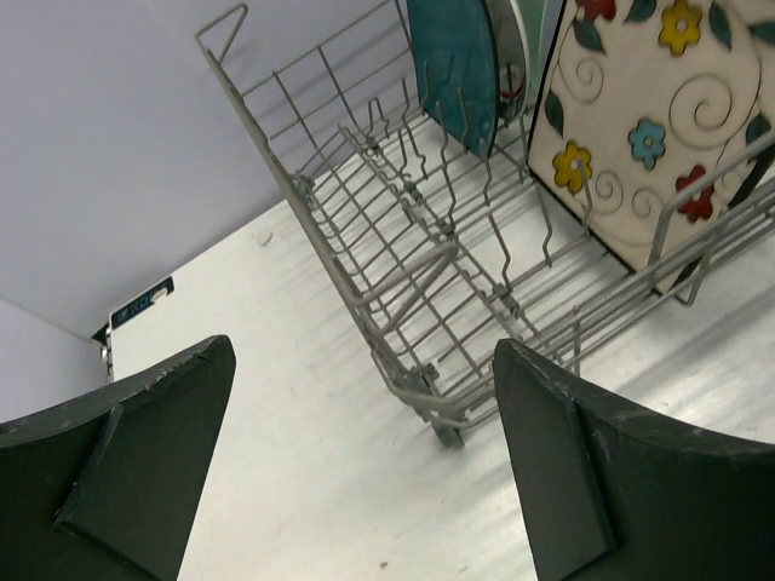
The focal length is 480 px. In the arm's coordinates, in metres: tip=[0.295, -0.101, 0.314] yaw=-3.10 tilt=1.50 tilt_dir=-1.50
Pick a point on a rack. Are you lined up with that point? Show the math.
Rack: pixel (380, 193)
Where the gripper would land if lowered straight down: (499, 518)
Offset right in the picture ≈ -0.085 m
Offset up in the picture ≈ 0.352 m
Picture right, in the arm's axes = (cos(yaw), sin(yaw)) = (cos(-3.10), sin(-3.10)) = (-0.999, -0.042)
Picture up, in the arm's axes = (-sin(yaw), cos(yaw)) = (0.042, -0.999)
Move = offset right * picture right + offset up * picture up = -0.085 * (-0.999, -0.042) + 0.352 * (0.042, -0.999) = (0.100, -0.348) m
New position = tip + move = (0.295, -0.101) + (0.100, -0.348) = (0.395, -0.449) m
Length of the move = sqrt(0.100^2 + (-0.348)^2) = 0.362 m
Lined up (within 0.02 m)? 0.362 >= 0.02, so no
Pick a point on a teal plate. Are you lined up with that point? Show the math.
Teal plate: pixel (453, 39)
Where the gripper would land if lowered straight down: (499, 518)
Offset right in the picture ≈ 0.034 m, ignoring height (the point only appears left of the landing spot because of the viewpoint)
Offset up in the picture ≈ 0.415 m
Picture right, in the arm's axes = (cos(yaw), sin(yaw)) = (cos(-3.10), sin(-3.10)) = (-0.999, -0.042)
Picture up, in the arm's axes = (-sin(yaw), cos(yaw)) = (0.042, -0.999)
Move = offset right * picture right + offset up * picture up = 0.034 * (-0.999, -0.042) + 0.415 * (0.042, -0.999) = (-0.017, -0.416) m
New position = tip + move = (0.295, -0.101) + (-0.017, -0.416) = (0.278, -0.517) m
Length of the move = sqrt((-0.017)^2 + (-0.416)^2) = 0.416 m
Lined up (within 0.02 m)? 0.416 >= 0.02, so no
